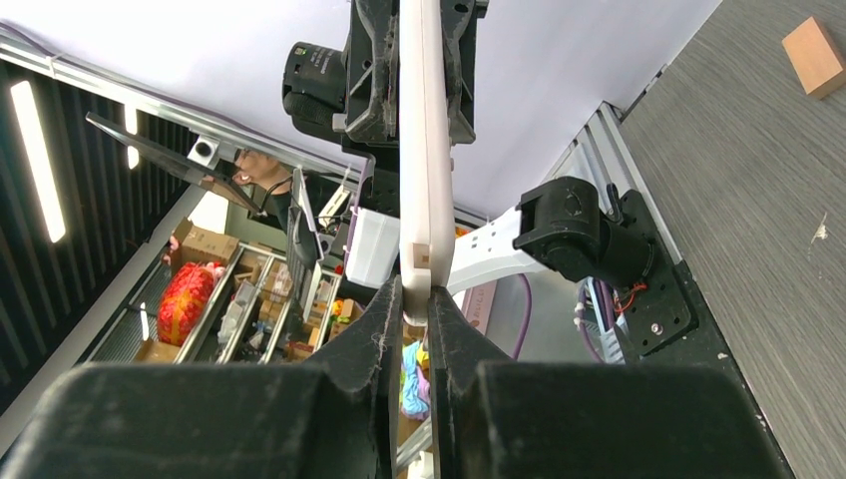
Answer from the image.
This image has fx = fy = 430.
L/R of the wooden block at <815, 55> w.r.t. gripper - Right.
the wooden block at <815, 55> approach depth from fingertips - 26 cm.
